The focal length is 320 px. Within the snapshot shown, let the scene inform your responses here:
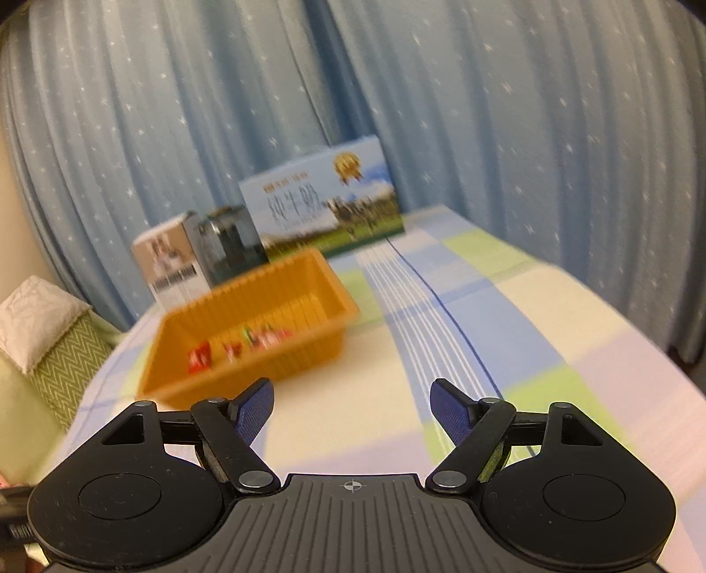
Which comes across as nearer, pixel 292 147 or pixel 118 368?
pixel 118 368

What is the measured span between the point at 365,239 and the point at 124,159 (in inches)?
35.21

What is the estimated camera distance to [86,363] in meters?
0.948

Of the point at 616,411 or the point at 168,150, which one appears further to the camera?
the point at 168,150

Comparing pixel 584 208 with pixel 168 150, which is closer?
pixel 584 208

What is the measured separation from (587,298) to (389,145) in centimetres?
56.5

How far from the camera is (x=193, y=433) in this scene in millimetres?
80

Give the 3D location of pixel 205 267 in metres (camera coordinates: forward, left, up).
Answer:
(0.640, 0.305, 0.078)

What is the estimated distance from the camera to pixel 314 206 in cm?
59.4

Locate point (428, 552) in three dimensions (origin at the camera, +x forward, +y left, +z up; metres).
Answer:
(0.039, -0.012, -0.038)

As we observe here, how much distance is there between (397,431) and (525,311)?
0.651 ft

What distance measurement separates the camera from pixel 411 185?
2.533 ft

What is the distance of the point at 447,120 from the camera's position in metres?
0.668

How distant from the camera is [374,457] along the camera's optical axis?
24.8 cm

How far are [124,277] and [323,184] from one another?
1048 millimetres

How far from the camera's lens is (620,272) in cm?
80.2

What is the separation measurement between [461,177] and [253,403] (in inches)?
30.66

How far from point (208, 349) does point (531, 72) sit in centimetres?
87.9

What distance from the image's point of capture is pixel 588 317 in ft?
0.948

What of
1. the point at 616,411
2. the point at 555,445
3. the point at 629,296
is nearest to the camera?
the point at 555,445

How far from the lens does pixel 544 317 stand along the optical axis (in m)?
0.318

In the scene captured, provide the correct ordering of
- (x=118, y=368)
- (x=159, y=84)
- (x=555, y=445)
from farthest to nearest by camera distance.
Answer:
1. (x=159, y=84)
2. (x=118, y=368)
3. (x=555, y=445)

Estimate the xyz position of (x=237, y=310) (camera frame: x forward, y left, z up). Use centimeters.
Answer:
(48.4, 17.4, -0.8)
